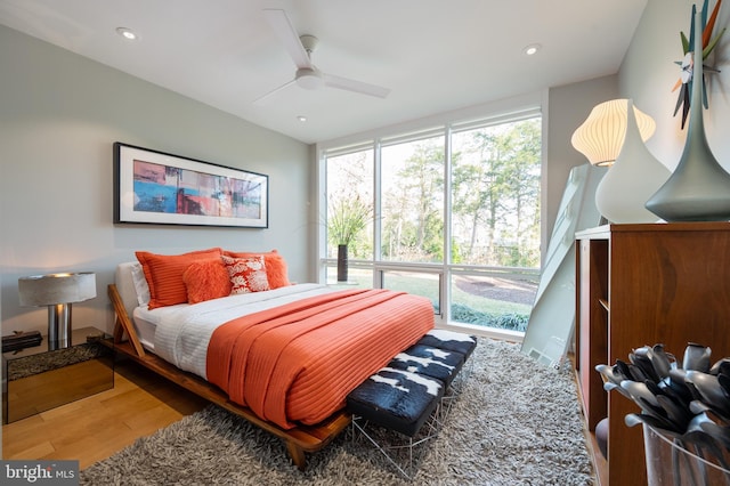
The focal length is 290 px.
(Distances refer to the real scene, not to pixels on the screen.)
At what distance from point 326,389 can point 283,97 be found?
9.44ft

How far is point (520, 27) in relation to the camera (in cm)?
204

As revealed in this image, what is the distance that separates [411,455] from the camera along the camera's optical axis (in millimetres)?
1371

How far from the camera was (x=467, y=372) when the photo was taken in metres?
2.32

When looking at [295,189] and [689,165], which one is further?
[295,189]

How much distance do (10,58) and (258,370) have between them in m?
2.83

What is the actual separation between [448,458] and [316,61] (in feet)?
9.54

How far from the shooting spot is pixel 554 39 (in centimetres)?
216

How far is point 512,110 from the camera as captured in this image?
309 centimetres

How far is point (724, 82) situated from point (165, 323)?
3183 millimetres

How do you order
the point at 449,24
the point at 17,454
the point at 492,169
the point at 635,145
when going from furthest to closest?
the point at 492,169
the point at 449,24
the point at 17,454
the point at 635,145

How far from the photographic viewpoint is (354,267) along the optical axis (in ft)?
14.1

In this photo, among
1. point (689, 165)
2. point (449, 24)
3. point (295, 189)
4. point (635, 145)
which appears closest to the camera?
point (689, 165)

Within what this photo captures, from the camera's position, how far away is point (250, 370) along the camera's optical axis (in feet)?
4.91

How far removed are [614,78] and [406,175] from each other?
2.19 meters

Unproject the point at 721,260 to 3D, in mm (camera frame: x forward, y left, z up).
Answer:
(813, -1003, -50)

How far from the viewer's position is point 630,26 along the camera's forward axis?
2.02m

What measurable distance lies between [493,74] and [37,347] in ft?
13.5

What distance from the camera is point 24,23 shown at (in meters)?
2.00

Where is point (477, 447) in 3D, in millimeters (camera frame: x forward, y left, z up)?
(1502, -584, -1065)

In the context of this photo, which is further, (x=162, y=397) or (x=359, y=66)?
(x=359, y=66)

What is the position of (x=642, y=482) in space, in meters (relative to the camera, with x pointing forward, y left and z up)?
(0.90, -0.87, -0.74)

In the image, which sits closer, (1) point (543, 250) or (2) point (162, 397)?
(2) point (162, 397)
